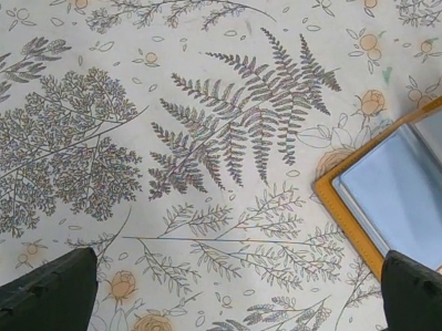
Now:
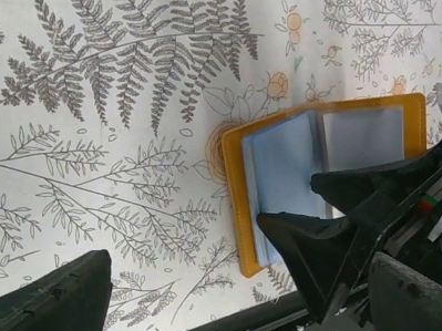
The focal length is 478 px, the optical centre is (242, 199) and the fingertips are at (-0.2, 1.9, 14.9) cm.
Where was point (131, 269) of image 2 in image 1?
[280, 294]
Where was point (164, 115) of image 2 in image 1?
[269, 167]
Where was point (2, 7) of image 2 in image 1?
[136, 140]
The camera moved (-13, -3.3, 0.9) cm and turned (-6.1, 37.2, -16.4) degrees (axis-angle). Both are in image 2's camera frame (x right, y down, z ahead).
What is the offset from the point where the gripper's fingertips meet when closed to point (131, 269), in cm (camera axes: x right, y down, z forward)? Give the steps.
Same point in image 1: (280, 294)
Lens distortion: small
Corrected for the turn = (280, 294) rotated by (6.1, -37.2, 16.4) degrees = (-86, 211)
Shift in x = -86 - 131 = -217 px
Pixels from centre = -86 - 242 = -328 px
Depth = (focal length · move right - pixels from centre · move ahead) / shift = (478 · (-13) - (-328) · 0.9) / (-217) = (-6214 - (-295.2)) / (-217) = -5918.8 / (-217) = 27.3 cm
Right of the camera = (x - centre x) · depth / focal length = (131 - 242) · 27.3 / 478 = -6.3 cm
Down from the camera = (y - centre y) · depth / focal length = (269 - 199) · 27.3 / 478 = 4.0 cm
From the fingertips = (right, down, depth) - fingertips = (-6.3, 4.0, 27.3) - (-0.2, 1.9, 14.9) = (-6.1, 2.1, 12.4) cm
Between the fingers? no
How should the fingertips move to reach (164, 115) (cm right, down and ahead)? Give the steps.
Same point in image 1: (269, 167)
Lens distortion: small
Corrected for the turn = (269, 167) rotated by (6.1, -37.2, 16.4) degrees = (-57, 62)
Shift in x = -57 - 164 = -221 px
Pixels from centre = -57 - 242 = -299 px
Depth = (focal length · move right - pixels from centre · move ahead) / shift = (478 · (-13) - (-299) · 0.9) / (-221) = (-6214 - (-269.1)) / (-221) = -5944.9 / (-221) = 26.9 cm
Right of the camera = (x - centre x) · depth / focal length = (164 - 242) · 26.9 / 478 = -4.4 cm
Down from the camera = (y - centre y) · depth / focal length = (115 - 199) · 26.9 / 478 = -4.7 cm
From the fingertips = (right, down, depth) - fingertips = (-4.4, -4.7, 26.9) - (-0.2, 1.9, 14.9) = (-4.2, -6.6, 12.0) cm
Between the fingers? no
